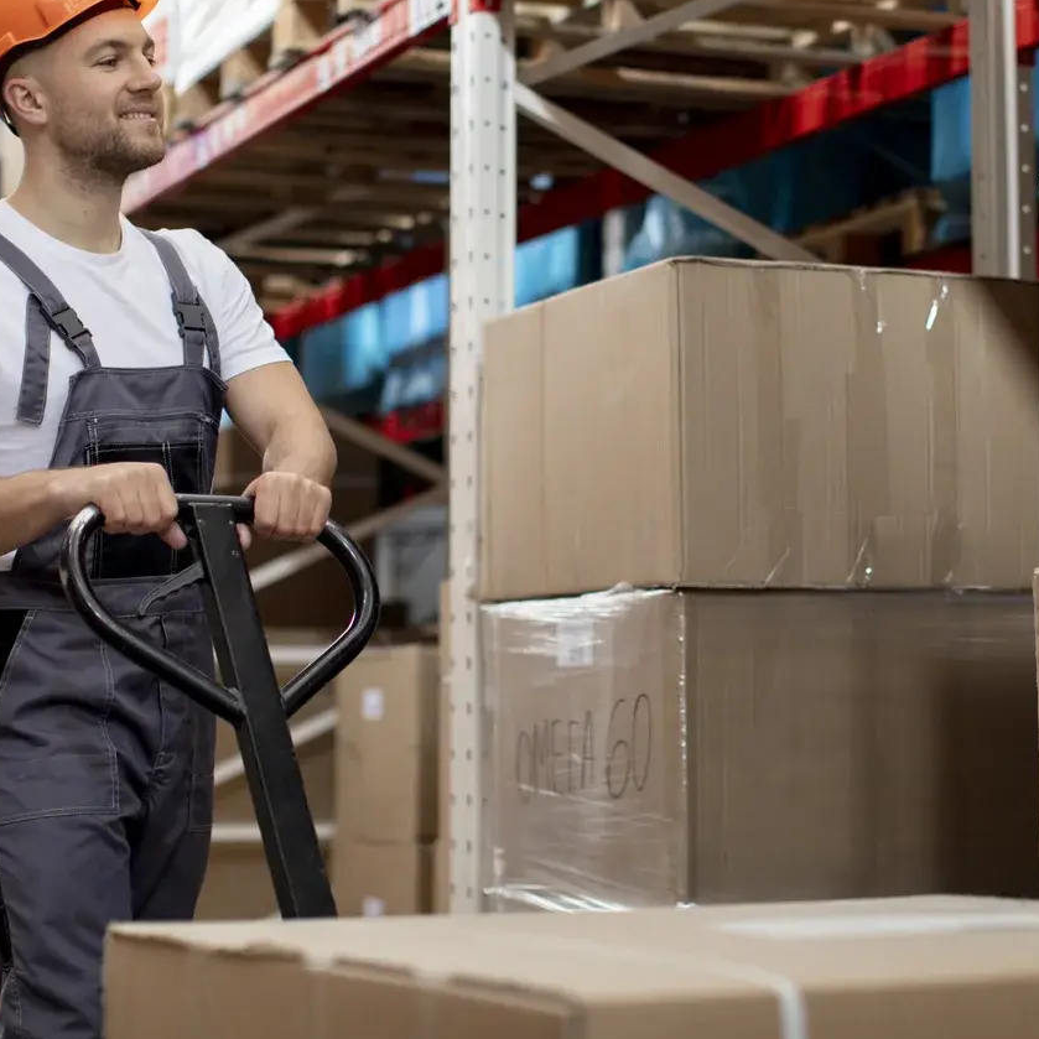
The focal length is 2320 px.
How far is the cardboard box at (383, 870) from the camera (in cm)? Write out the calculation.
Edge pixels: (331, 874), (435, 874)
True span: about 25.6 cm
Span in the image = 435 - 331 = 104 px
Depth = focal length * true span / span in the image = 2320 * 25.6 / 104 = 571.1 cm
